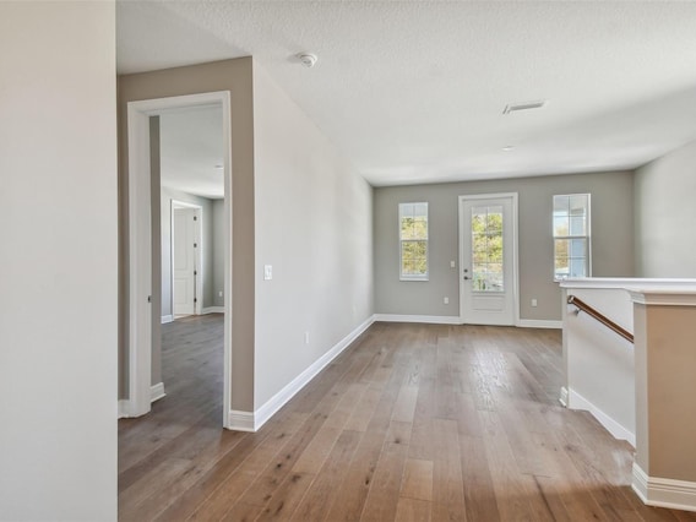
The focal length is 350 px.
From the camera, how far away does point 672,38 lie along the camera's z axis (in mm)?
2227

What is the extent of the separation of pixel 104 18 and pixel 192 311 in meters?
7.17

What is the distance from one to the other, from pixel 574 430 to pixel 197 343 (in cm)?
457

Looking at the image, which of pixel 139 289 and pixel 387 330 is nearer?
pixel 139 289

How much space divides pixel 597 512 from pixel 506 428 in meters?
0.83

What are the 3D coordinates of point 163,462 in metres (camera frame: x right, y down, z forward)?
(-1.08, 1.18, 2.05)

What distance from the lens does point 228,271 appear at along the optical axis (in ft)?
8.07

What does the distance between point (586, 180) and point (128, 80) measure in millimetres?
6486

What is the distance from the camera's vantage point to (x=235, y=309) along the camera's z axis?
8.09 ft

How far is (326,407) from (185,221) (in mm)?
6389

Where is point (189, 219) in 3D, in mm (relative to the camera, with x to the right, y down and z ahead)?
(-3521, -912, 7783)

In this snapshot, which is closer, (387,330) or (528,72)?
(528,72)

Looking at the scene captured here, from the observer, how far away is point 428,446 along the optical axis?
221 cm

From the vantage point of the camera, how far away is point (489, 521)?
1579mm

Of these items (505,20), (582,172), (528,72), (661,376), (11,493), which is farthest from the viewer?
(582,172)

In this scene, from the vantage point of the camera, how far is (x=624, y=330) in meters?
2.84

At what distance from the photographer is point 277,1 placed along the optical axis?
6.29ft

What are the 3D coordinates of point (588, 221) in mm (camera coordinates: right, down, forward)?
(4041, -669, 5834)

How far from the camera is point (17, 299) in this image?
1024mm

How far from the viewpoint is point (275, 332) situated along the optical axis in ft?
9.02

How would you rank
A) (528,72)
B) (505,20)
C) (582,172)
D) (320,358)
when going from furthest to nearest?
(582,172)
(320,358)
(528,72)
(505,20)

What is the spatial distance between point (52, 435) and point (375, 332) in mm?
4821

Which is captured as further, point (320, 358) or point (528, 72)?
point (320, 358)
